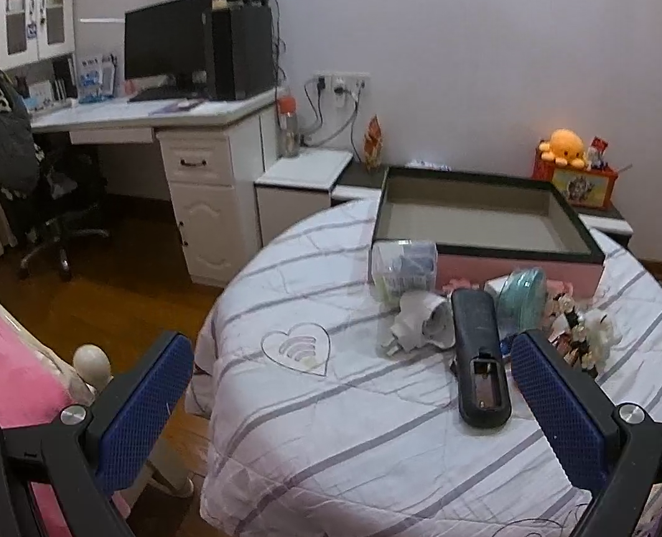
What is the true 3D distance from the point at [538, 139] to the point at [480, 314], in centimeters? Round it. 139
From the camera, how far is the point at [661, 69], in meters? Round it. 1.01
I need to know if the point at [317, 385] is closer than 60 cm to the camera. yes
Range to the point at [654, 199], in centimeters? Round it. 133
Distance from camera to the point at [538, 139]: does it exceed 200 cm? no
